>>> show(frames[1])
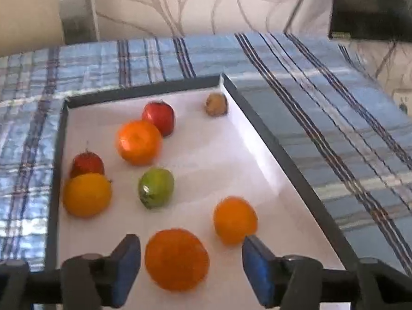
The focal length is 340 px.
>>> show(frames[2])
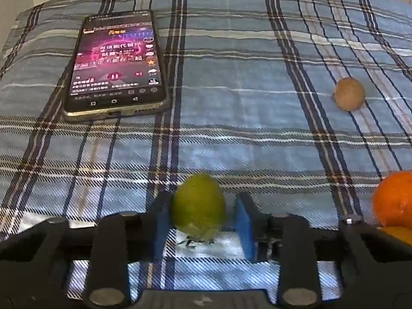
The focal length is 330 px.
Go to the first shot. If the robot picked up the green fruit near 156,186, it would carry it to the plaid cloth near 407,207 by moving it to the right in the frame.
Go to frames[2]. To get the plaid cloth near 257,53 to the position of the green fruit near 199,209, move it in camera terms 0.050 m to the left, 0.100 m down and 0.148 m back.
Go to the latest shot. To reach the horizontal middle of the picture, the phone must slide right.
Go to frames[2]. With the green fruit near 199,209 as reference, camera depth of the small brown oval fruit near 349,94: farther.
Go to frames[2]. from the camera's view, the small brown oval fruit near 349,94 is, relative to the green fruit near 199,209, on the right.
